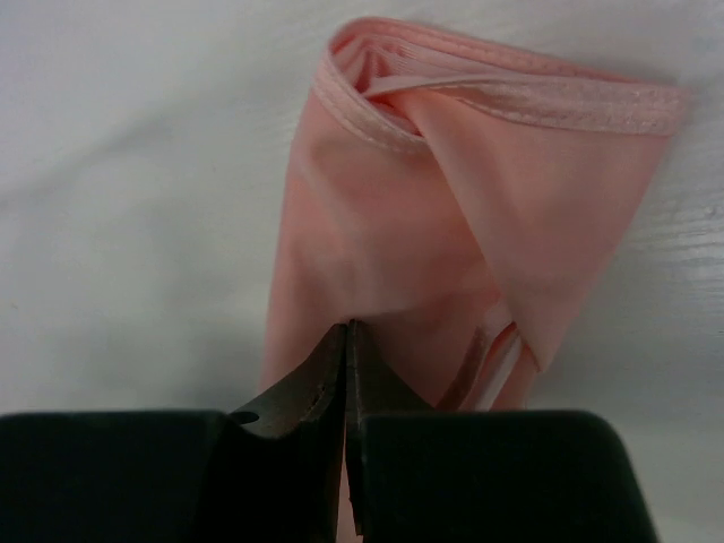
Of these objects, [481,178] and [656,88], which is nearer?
[656,88]

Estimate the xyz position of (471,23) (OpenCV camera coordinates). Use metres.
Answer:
(0.026, -0.060, 0.106)

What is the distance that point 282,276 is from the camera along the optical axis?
155 mm

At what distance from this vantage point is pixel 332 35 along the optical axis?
0.403 feet

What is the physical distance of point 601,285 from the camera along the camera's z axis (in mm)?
114

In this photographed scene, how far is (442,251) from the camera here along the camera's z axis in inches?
5.00

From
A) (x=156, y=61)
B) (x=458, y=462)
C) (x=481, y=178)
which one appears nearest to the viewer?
(x=458, y=462)

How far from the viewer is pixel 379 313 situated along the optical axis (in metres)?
0.140

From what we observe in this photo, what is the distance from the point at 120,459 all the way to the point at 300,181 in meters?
0.116

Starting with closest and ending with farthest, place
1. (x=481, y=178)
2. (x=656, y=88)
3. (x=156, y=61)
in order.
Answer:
(x=656, y=88), (x=481, y=178), (x=156, y=61)

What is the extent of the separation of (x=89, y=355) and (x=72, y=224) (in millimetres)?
89

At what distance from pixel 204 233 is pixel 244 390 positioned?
0.246ft

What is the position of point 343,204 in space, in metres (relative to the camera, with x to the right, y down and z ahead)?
(-0.006, -0.021, 0.133)

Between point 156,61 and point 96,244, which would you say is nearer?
point 156,61

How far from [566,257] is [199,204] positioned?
5.22 inches

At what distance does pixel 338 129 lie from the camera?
4.97 inches

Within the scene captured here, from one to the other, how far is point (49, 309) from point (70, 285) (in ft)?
0.134

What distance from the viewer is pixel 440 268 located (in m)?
0.129

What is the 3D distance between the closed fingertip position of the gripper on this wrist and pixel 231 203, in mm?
66

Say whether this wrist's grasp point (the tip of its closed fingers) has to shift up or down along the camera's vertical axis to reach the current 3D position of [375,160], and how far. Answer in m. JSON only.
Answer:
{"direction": "up", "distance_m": 0.051}

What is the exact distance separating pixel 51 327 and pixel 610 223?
0.314 meters

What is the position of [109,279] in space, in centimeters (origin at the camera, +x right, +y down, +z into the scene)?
(-13.0, 0.3, 22.6)

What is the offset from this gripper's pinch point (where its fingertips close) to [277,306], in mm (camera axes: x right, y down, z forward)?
(-26, -8, 11)

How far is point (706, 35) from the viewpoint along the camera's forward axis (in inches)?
3.44

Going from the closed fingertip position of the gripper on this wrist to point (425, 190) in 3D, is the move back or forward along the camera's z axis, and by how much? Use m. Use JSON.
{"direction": "back", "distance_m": 0.025}

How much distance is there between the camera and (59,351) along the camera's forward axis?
0.943 feet

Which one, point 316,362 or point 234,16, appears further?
point 234,16
